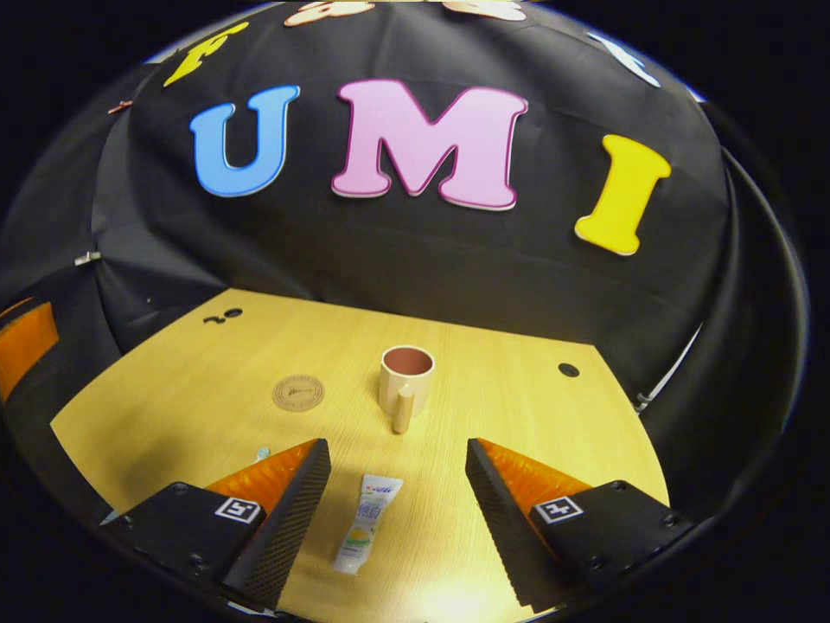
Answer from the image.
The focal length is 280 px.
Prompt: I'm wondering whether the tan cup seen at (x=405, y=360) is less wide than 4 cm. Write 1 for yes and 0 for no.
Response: 0

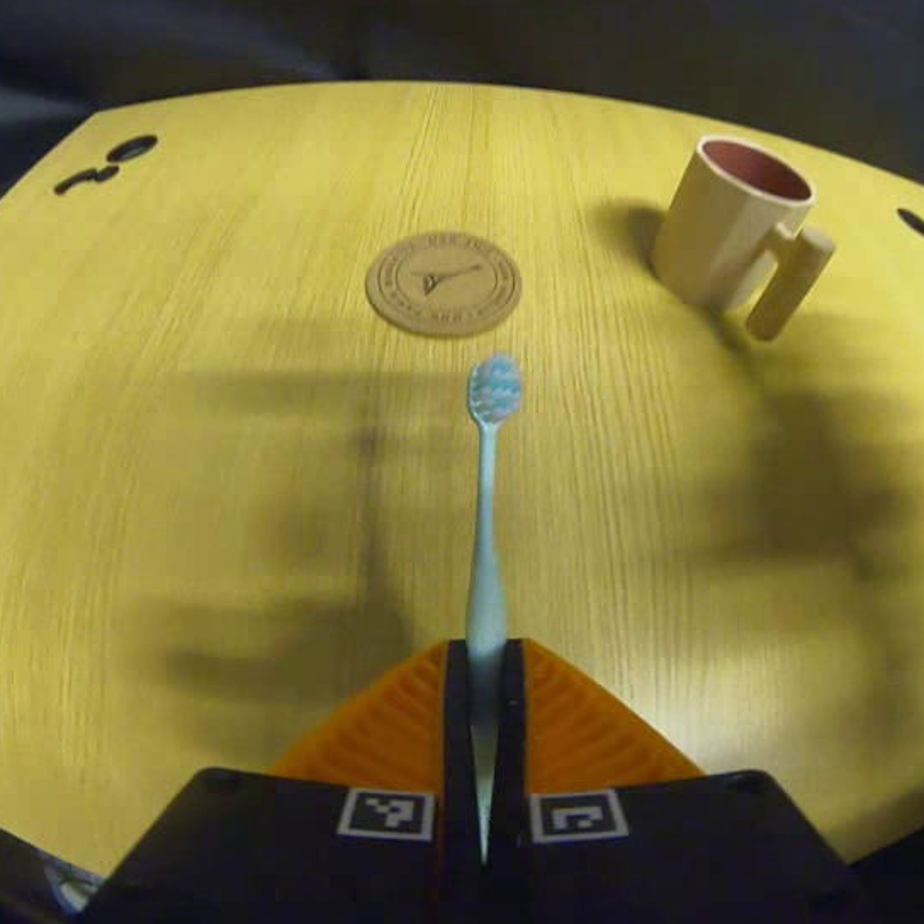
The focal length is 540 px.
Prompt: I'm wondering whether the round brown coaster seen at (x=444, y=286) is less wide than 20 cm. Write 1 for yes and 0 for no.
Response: 1

